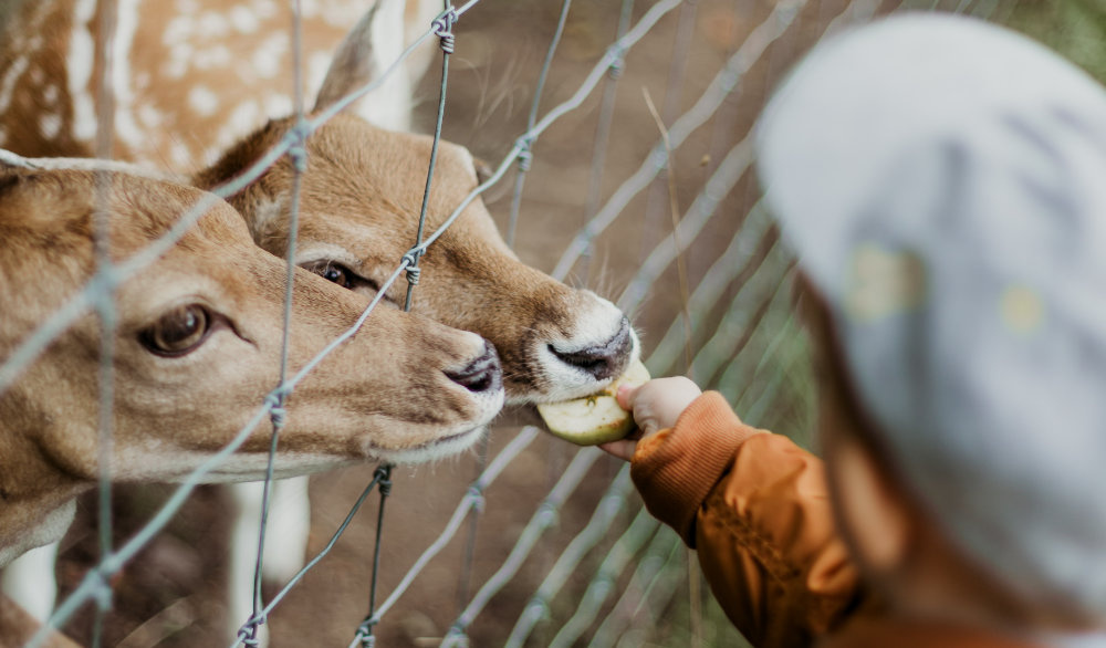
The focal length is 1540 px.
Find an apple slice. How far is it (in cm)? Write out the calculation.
Pixel: (594, 413)
Edges: (552, 432), (648, 379)
Apparent size = √((648 − 552)² + (432 − 379)²) = 110 px
Physical size ≈ 6.6 cm
Depth = focal length × physical size / apparent size = 1540 × 6.6 / 110 = 92.4 cm
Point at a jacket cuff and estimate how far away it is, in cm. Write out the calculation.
Pixel: (688, 461)
Edges: (654, 515), (724, 398)
Apparent size = √((724 − 654)² + (515 − 398)²) = 136 px
Physical size ≈ 7.4 cm
Depth = focal length × physical size / apparent size = 1540 × 7.4 / 136 = 83.8 cm
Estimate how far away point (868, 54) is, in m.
0.607
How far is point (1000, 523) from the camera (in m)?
0.583
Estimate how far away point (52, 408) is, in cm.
81.8
